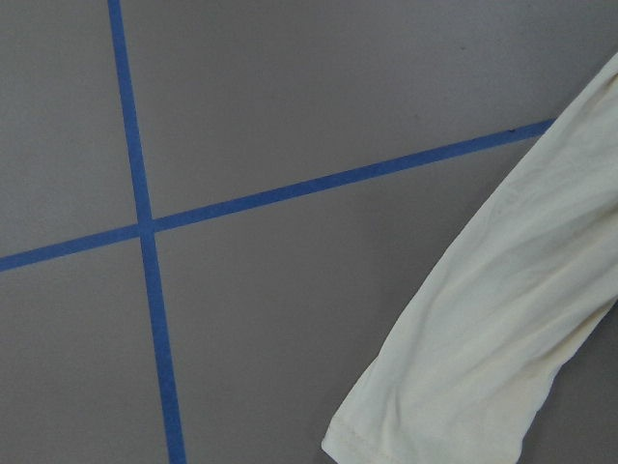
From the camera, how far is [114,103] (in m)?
0.343

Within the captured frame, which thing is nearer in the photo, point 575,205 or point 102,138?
point 575,205

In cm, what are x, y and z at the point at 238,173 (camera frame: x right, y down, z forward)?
(-5.0, -4.4, 32.0)

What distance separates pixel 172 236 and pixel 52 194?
96 mm

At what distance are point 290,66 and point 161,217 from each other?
0.150 metres

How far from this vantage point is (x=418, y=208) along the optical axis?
0.305m

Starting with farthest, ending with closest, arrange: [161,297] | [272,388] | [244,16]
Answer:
1. [244,16]
2. [161,297]
3. [272,388]

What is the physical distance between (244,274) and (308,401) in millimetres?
90

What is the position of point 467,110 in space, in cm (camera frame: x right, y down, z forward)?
(11.5, -9.0, 32.6)

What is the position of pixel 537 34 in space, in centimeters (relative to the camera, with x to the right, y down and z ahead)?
(17.4, -15.3, 34.2)

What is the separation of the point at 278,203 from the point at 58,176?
163 mm

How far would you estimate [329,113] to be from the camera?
1.085 ft

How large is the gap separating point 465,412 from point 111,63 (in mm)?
355

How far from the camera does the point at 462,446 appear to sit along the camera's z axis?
10.01 inches

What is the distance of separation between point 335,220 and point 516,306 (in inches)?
4.93

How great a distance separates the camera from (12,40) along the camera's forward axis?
36.6 cm

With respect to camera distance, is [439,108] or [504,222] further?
[439,108]

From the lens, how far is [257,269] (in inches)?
11.75

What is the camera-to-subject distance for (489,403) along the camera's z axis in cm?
26.0

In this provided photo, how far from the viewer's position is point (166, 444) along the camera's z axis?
0.882ft

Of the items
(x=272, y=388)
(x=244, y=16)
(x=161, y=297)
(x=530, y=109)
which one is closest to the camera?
(x=272, y=388)

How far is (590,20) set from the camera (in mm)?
344

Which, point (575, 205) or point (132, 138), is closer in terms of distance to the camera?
point (575, 205)
